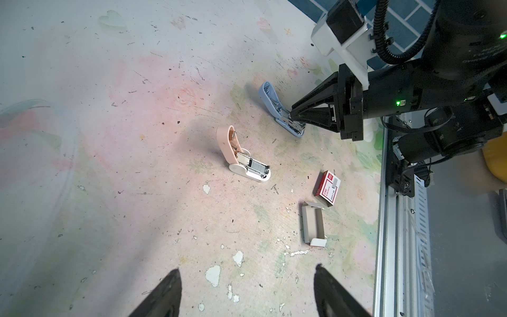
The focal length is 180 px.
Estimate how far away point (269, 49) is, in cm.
38.3
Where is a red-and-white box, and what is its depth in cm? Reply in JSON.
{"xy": [330, 182], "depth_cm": 30.6}
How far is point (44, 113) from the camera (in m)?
0.21
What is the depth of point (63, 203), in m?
0.19
